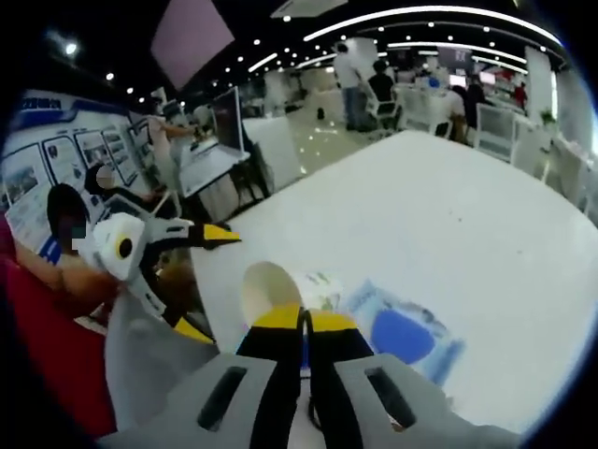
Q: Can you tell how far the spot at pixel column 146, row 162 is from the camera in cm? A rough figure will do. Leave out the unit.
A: 321
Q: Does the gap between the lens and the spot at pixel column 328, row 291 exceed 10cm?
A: yes
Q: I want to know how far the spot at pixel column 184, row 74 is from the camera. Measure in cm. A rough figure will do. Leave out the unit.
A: 52
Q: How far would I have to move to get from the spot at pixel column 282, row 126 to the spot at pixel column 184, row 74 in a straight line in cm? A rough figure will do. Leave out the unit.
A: 147
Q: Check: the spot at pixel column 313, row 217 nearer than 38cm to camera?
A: no
